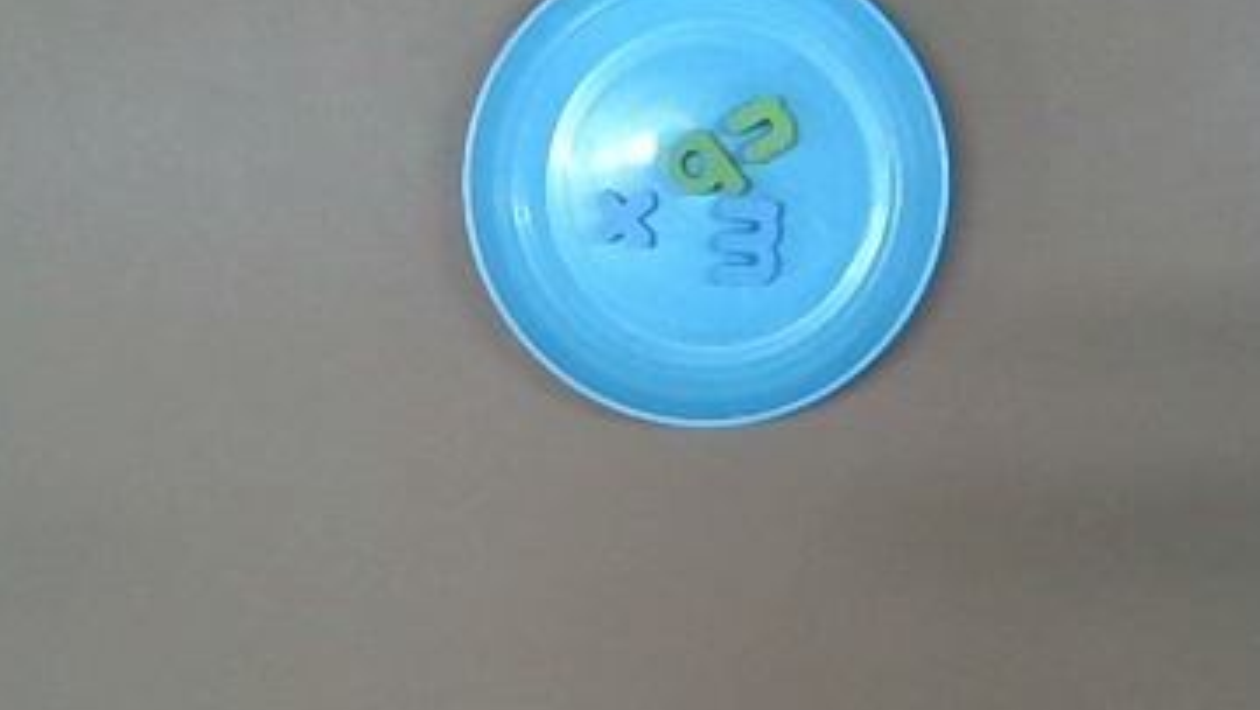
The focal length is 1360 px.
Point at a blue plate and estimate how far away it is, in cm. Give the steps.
Position in the image: (705, 176)
Edge pixels: (463, 183), (946, 183)
Apparent span = 946 − 463 = 483 px
Actual span ≈ 19.9 cm
Depth = focal length × actual span / apparent span = 1360 × 19.9 / 483 = 56.0 cm
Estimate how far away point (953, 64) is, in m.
0.568
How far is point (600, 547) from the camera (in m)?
0.595
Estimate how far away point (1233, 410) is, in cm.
57.6
